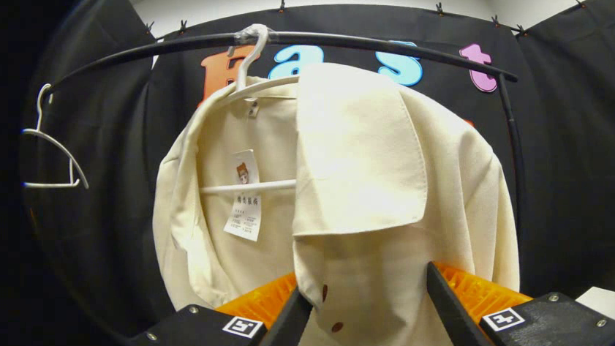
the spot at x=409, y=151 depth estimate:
4.8 inches.
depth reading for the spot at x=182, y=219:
8.5 inches.
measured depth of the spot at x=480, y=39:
31.4 inches.
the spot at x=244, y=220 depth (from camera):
9.8 inches.
